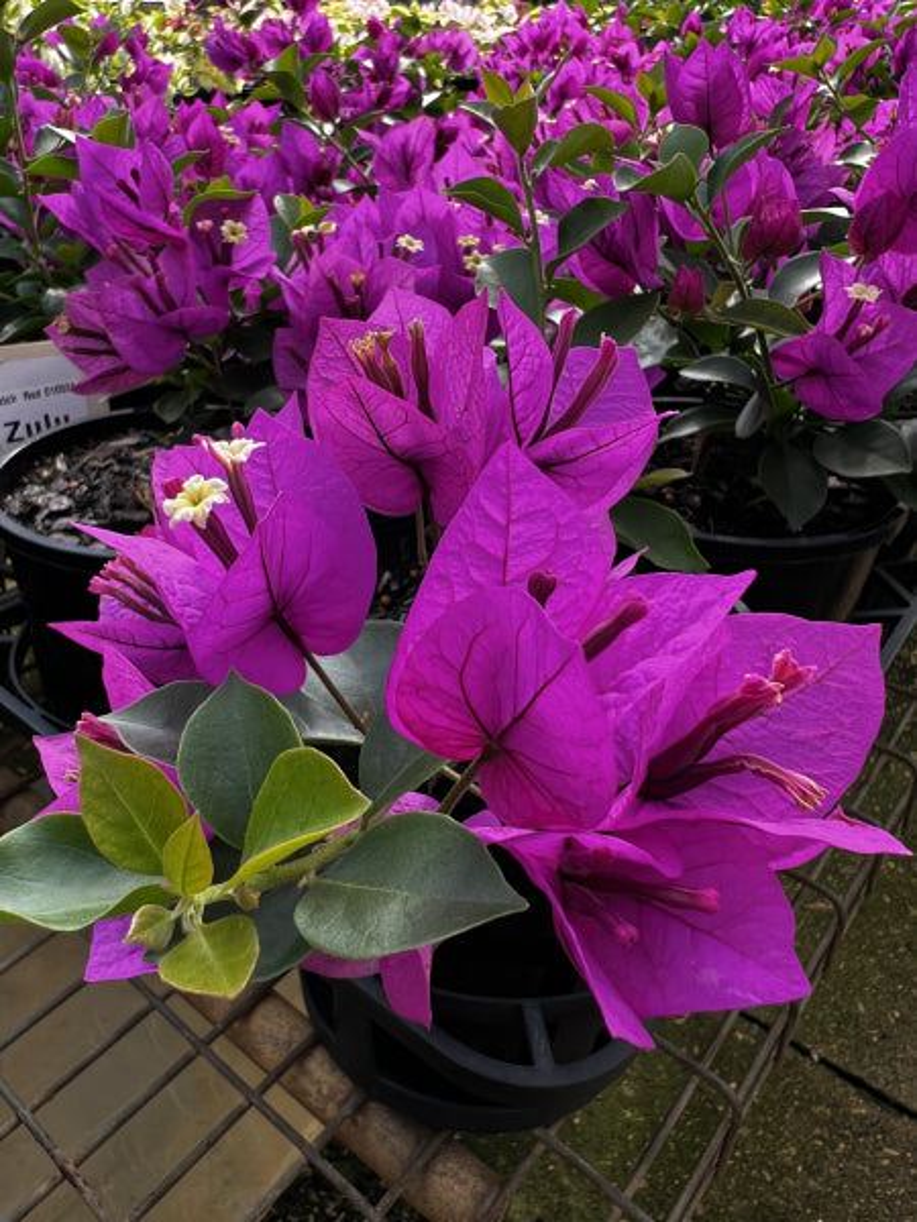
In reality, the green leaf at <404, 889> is 39 mm wide.
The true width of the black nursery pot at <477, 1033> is 134 mm.
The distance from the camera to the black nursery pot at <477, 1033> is 678 mm.
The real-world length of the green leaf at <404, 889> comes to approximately 61 mm.
